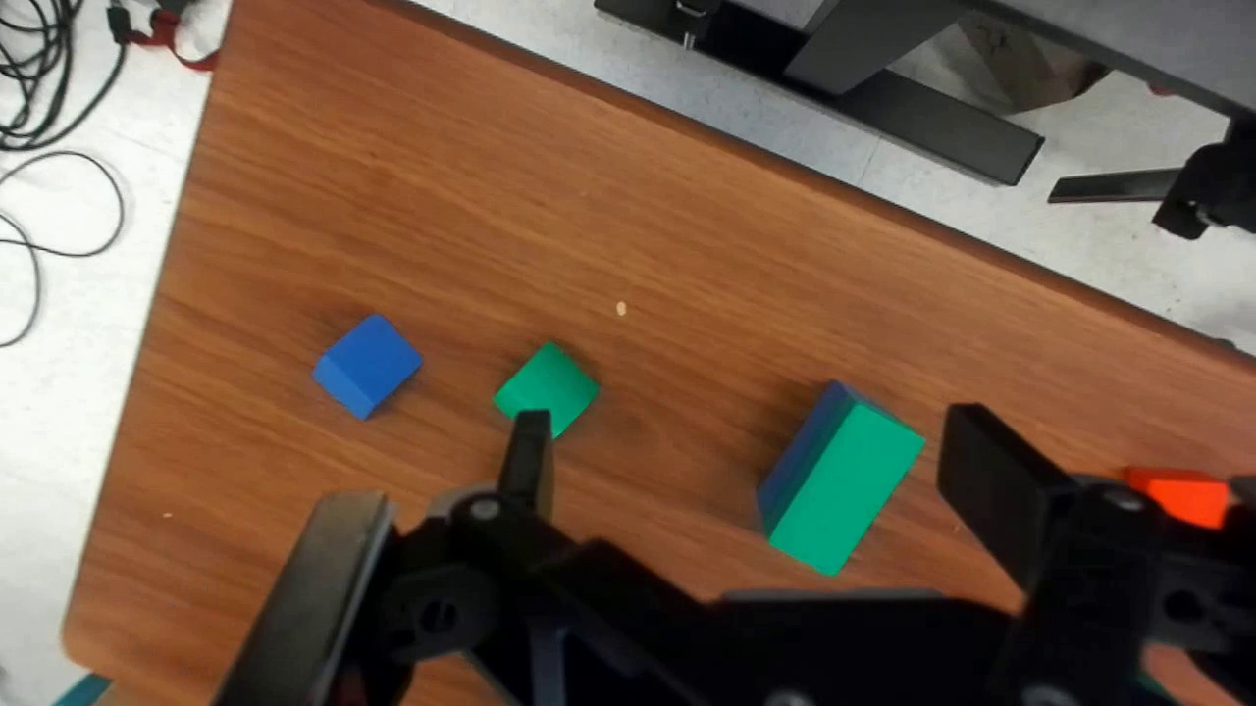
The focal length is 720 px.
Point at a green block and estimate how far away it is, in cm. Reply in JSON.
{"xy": [846, 488], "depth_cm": 27.1}
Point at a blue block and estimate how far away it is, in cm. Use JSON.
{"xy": [796, 453], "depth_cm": 29.5}
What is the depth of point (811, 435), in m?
0.292
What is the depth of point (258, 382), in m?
0.325
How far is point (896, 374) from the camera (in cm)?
29.9
